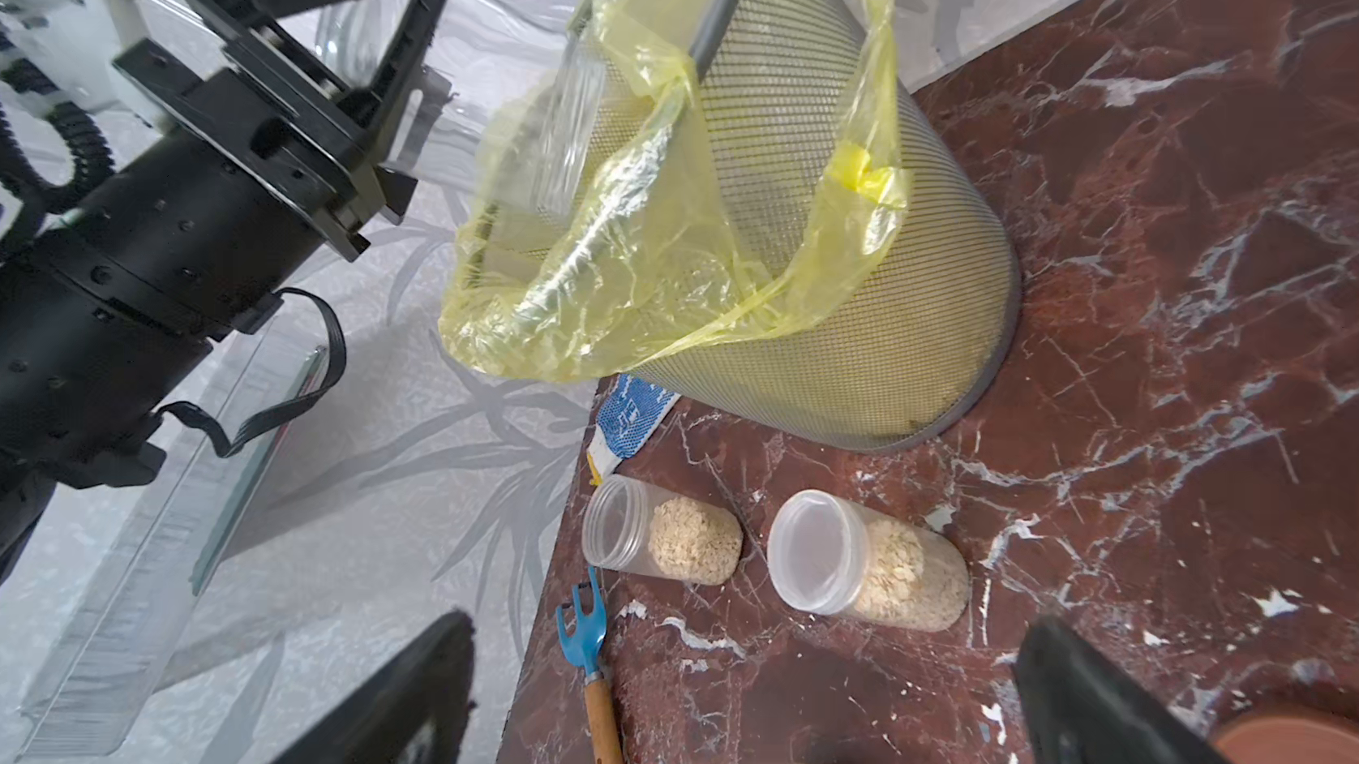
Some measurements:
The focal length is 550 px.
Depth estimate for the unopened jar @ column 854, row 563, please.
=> 261 mm.
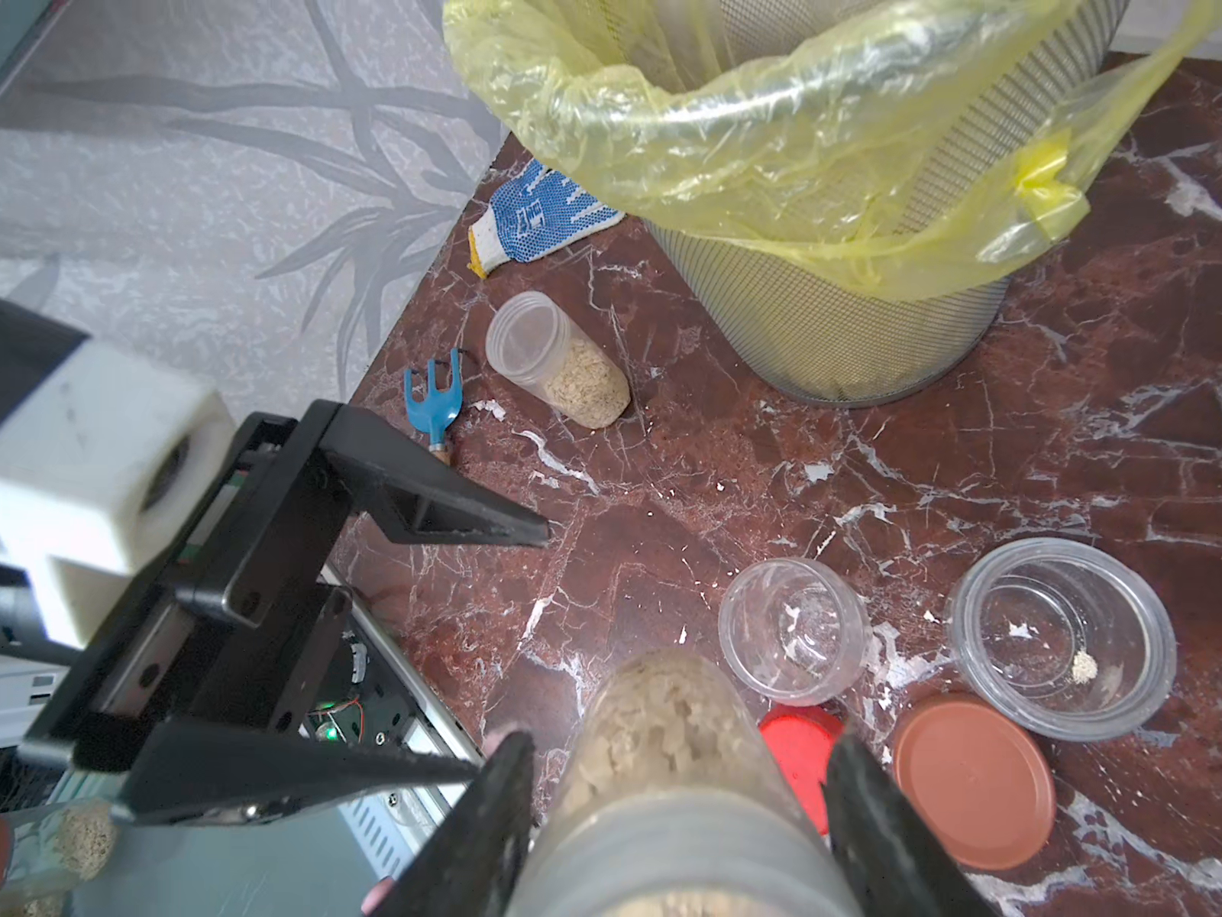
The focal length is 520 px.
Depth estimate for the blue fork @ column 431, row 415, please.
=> 547 mm.
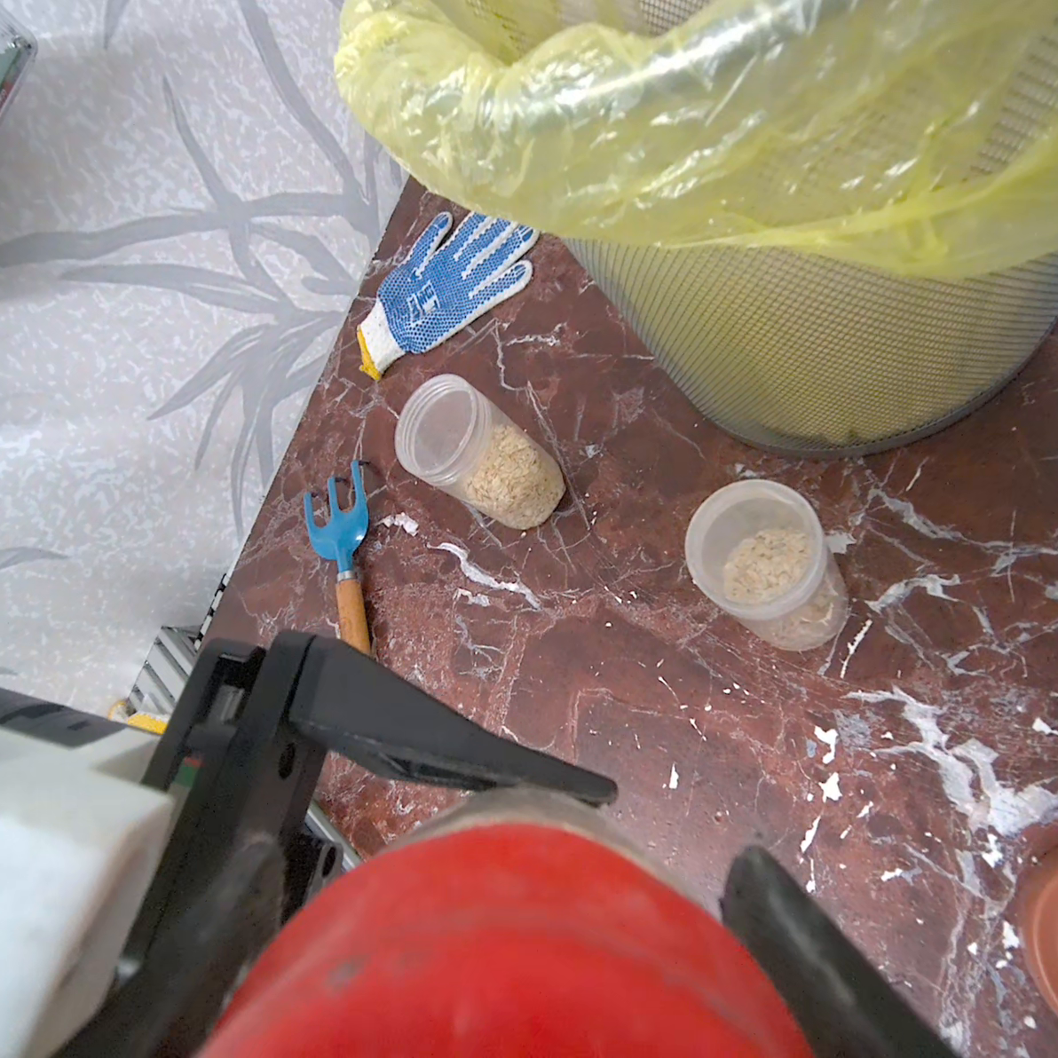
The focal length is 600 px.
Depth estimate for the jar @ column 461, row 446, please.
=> 361 mm.
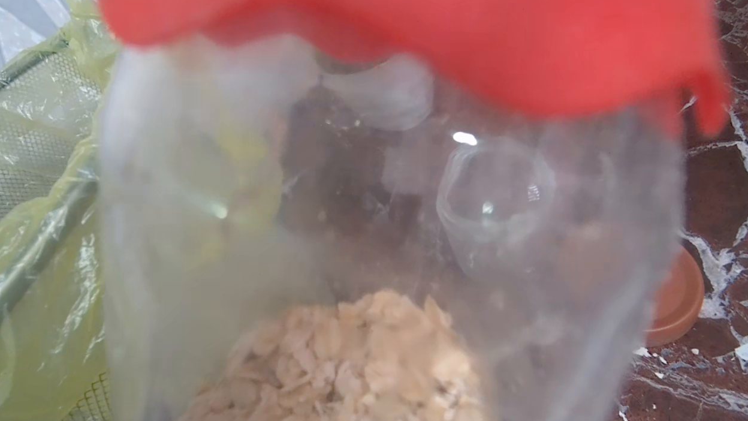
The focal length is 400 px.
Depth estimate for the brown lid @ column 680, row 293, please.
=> 275 mm.
